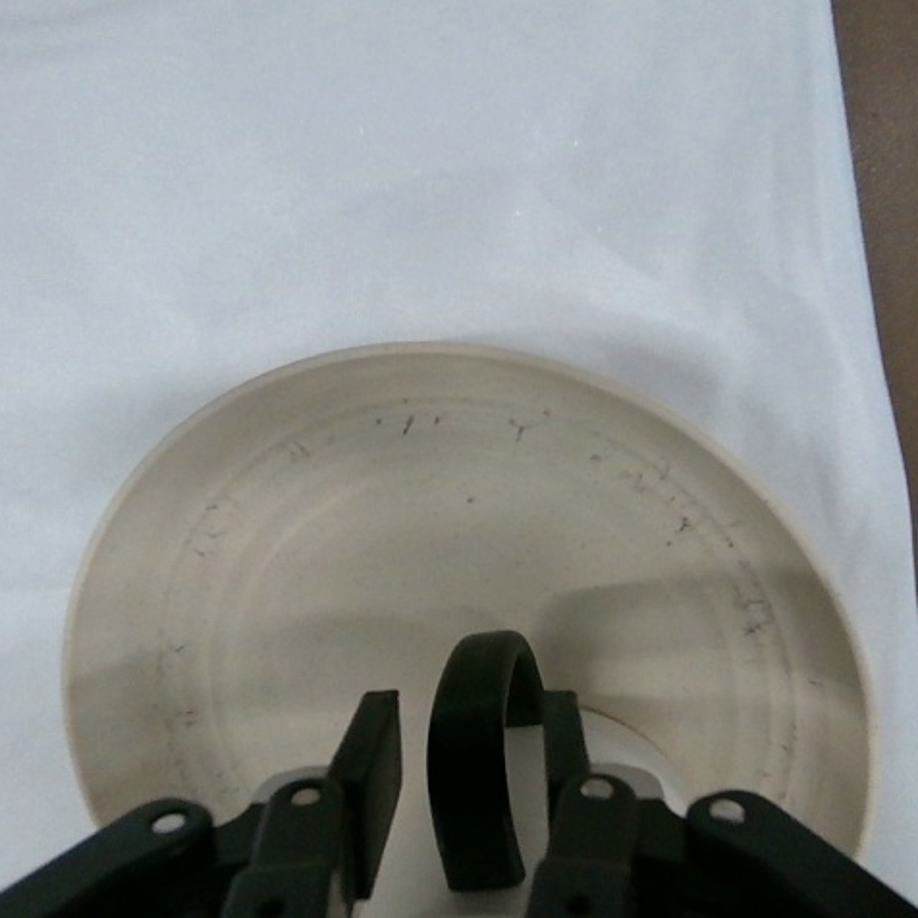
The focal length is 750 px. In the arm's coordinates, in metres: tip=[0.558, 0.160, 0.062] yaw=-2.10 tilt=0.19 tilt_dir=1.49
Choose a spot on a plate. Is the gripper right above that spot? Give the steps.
Plate: pixel (369, 506)
Going straight down, the gripper lands at: (468, 731)
Offset right in the image ~ -0.041 m
Offset up in the image ~ 0.036 m
Image right, in the arm's axes = (cos(yaw), sin(yaw)) = (cos(-2.10), sin(-2.10)) = (-0.505, -0.863)
Image up, in the arm's axes = (-sin(yaw), cos(yaw)) = (0.863, -0.505)
Move = offset right * image right + offset up * image up = -0.041 * (-0.505, -0.863) + 0.036 * (0.863, -0.505) = (0.052, 0.017) m
New position = tip + move = (0.558, 0.160) + (0.052, 0.017) = (0.610, 0.177) m
Distance to move = sqrt(0.052**2 + 0.017**2) = 0.055 m
Lined up (within 0.02 m)? 0.055 >= 0.02, so no
